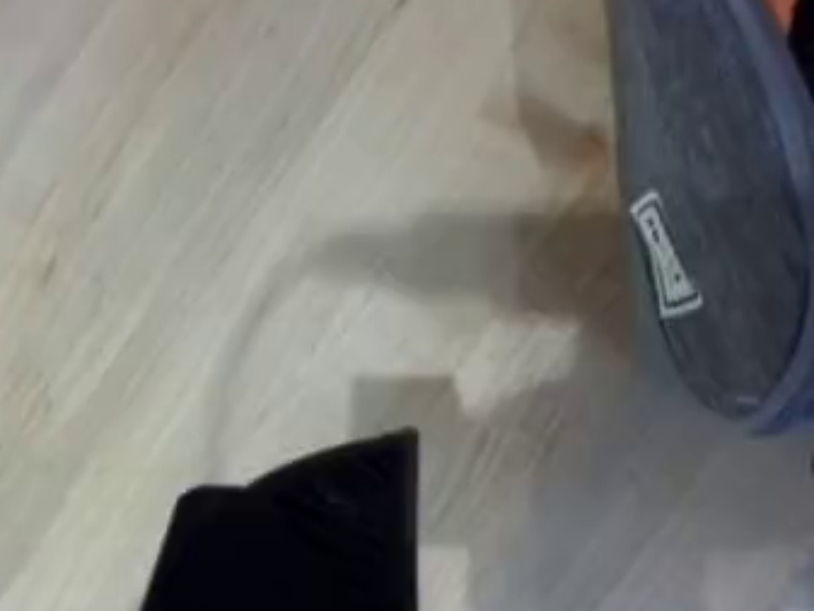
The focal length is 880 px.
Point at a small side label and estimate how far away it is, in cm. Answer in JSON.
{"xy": [665, 257], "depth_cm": 27.1}
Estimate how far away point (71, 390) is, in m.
0.334
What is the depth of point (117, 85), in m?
0.327
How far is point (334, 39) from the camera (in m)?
0.317
